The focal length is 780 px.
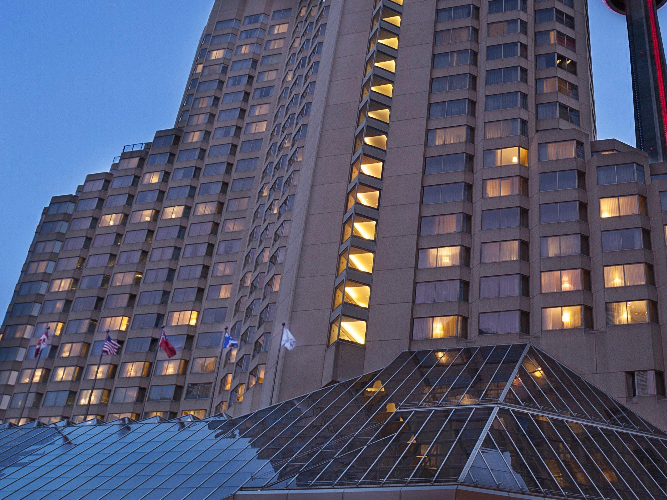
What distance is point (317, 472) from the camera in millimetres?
38440

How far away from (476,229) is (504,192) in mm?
4354

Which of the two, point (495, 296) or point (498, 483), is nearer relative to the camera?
point (498, 483)

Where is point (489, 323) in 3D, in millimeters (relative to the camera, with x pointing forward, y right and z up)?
(63390, 12963, -6136)

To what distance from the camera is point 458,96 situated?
247ft

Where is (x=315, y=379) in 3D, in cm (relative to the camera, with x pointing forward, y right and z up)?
(6591, -118, -1071)

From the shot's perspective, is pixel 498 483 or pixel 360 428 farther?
pixel 360 428

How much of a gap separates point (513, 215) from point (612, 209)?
8850 millimetres

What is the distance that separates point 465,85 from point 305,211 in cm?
1973

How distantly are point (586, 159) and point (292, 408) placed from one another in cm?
3414

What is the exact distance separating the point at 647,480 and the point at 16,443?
4368cm

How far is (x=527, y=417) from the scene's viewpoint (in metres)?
42.5

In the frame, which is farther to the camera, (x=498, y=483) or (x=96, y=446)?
(x=96, y=446)

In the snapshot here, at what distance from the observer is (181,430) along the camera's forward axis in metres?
54.3

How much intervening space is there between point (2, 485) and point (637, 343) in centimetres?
4245

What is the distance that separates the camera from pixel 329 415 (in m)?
48.2

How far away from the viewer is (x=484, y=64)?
7728cm

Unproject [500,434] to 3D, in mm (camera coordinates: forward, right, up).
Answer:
(39253, 8617, -9604)

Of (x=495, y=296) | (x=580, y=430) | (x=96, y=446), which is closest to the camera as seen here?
(x=580, y=430)

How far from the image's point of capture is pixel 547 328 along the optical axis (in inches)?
2408

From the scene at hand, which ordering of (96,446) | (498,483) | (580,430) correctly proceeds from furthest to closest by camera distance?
1. (96,446)
2. (580,430)
3. (498,483)

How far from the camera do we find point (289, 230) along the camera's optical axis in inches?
3151

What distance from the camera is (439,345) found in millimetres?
63535
